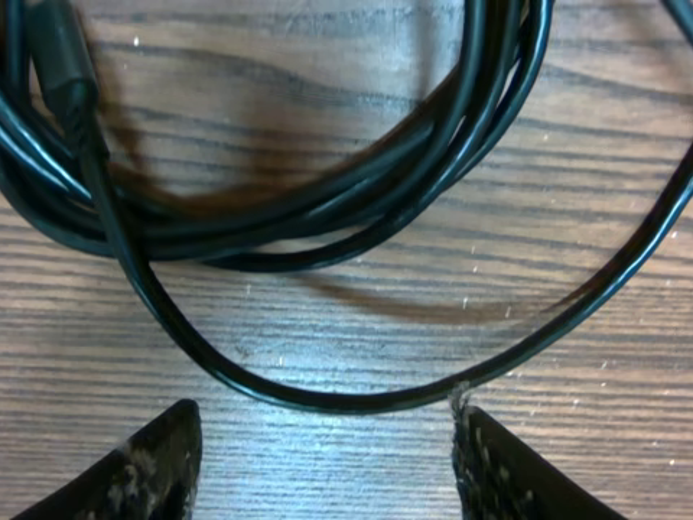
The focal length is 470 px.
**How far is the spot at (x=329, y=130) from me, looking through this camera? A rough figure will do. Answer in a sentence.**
The spot at (x=329, y=130) appears at a camera distance of 115 millimeters.

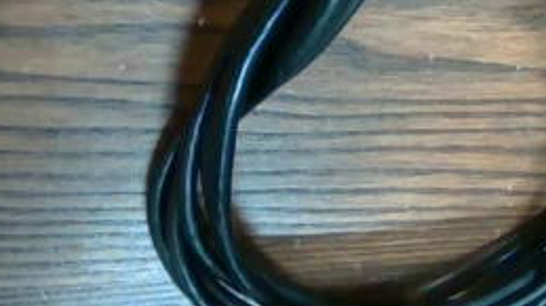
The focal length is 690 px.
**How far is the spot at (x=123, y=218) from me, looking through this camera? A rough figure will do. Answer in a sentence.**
The spot at (x=123, y=218) appears at a camera distance of 168 millimeters.

